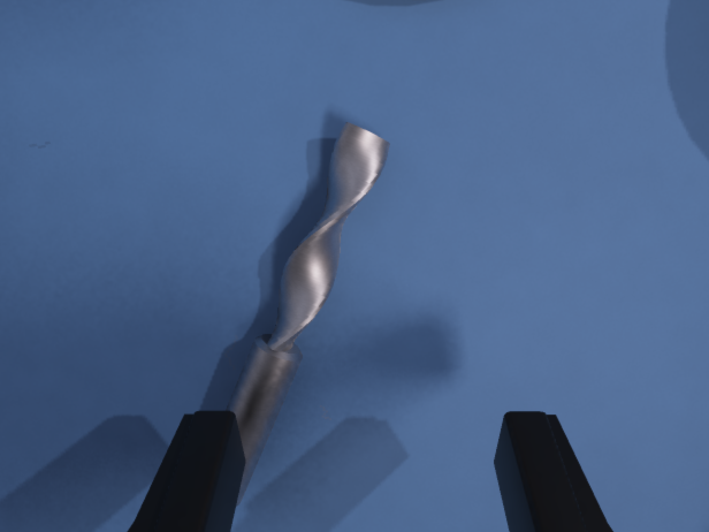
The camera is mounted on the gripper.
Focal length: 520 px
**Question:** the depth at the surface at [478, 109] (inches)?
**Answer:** 5.0 inches

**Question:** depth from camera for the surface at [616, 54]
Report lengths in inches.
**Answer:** 5.0 inches

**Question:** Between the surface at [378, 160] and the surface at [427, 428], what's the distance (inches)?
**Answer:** 2.9 inches

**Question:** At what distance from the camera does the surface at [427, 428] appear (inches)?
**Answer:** 5.6 inches

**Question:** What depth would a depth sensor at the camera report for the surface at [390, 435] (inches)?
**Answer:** 5.6 inches

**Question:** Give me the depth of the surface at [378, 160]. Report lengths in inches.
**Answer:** 4.7 inches

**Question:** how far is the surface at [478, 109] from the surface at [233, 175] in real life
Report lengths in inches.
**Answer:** 2.4 inches

